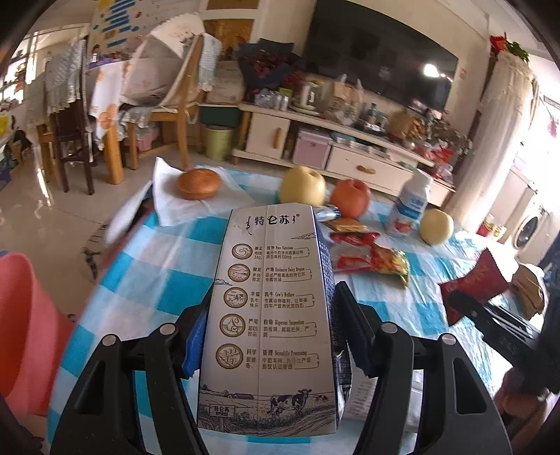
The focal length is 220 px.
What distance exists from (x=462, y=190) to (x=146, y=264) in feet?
6.615

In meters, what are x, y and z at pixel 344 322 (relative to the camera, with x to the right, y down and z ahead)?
(0.028, 0.041, 0.089)

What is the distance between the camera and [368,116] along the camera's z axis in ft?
4.447

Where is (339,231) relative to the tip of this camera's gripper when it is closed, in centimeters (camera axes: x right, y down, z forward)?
(8.8, -3.5, 18.9)

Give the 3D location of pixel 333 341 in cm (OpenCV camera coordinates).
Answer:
(2.1, 4.5, 7.8)

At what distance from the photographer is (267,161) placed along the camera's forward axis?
54.58 inches

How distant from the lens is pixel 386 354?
60 millimetres

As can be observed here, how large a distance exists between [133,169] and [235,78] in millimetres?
930

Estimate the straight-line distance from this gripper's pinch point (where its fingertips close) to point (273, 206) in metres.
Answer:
0.052

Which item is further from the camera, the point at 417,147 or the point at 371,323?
the point at 417,147

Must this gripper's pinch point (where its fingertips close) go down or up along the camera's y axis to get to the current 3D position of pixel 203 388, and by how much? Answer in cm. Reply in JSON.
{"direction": "down", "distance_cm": 2.4}

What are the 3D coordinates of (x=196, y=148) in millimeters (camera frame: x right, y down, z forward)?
(-665, -648, 1508)

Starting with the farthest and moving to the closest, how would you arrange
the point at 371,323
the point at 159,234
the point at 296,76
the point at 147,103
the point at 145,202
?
the point at 296,76 → the point at 147,103 → the point at 145,202 → the point at 159,234 → the point at 371,323

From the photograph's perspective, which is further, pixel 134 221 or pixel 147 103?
pixel 147 103

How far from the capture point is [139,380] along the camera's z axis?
126mm

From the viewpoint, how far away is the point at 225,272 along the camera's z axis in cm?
10.3

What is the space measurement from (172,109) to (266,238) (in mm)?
1296

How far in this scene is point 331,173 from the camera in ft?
4.606

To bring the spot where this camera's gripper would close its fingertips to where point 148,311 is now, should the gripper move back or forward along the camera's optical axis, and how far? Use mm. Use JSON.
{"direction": "forward", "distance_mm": 51}

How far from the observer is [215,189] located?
13.45 inches

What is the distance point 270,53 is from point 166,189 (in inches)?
52.83

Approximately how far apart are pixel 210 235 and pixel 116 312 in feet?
0.535

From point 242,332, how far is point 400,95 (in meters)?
1.820

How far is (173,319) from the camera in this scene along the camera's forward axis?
185mm

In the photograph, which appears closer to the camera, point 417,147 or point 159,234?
point 159,234

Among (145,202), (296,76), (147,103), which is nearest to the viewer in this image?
(145,202)

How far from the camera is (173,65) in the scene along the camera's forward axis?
819mm
